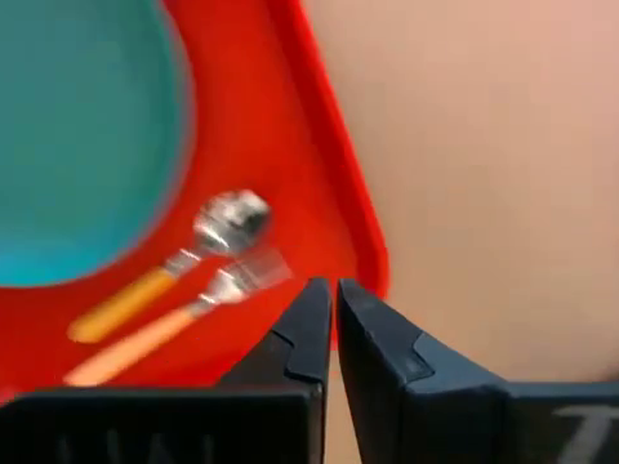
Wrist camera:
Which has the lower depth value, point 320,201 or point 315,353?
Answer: point 315,353
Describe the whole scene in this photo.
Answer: A red tray with a raised rim sits on a plain beige surface, holding a teal round dish and two utensils with yellow and orange handles. The dark jaws of a gripper reach in from the bottom edge, and the picture is a little blurry.
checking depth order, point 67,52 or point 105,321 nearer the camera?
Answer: point 67,52
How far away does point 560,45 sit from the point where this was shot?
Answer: about 370mm
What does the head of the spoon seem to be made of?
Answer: It seems to be made of shiny metal.
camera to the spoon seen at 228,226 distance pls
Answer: about 369mm
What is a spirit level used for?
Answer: It is used to check whether a surface is perfectly horizontal or vertical.
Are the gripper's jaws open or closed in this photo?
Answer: Closed, or very nearly so
